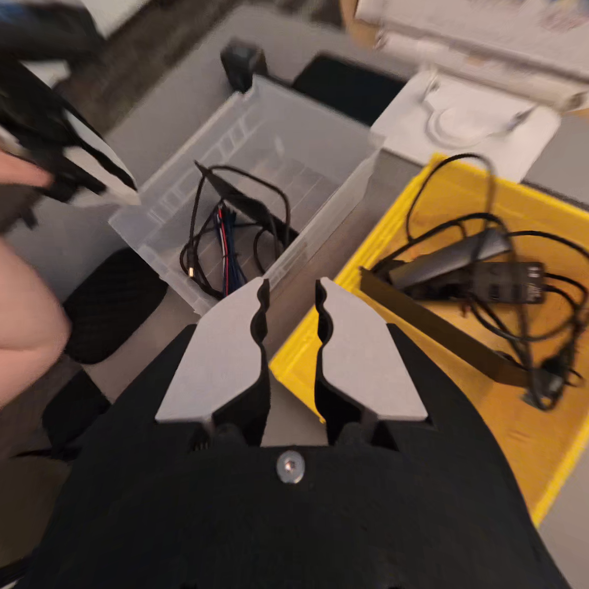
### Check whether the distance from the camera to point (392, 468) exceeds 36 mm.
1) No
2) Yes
2)

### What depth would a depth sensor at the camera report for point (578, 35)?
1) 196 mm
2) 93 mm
1)

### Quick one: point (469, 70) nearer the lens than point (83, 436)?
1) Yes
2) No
1)

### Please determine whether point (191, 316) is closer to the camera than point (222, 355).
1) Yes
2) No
2)

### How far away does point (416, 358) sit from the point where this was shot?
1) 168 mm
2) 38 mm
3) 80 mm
3)

